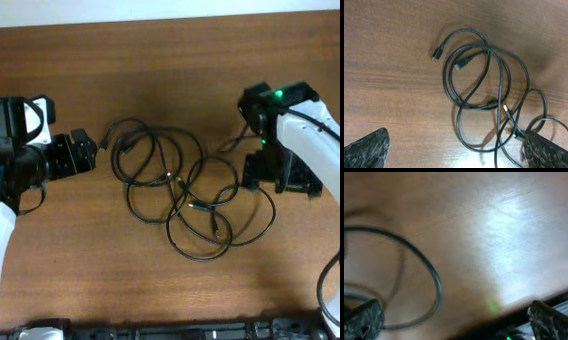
| lateral correction for the small plug seen at (435, 57) | left |
| measured fingertip distance to the thicker plug seen at (457, 66) | 23 centimetres |
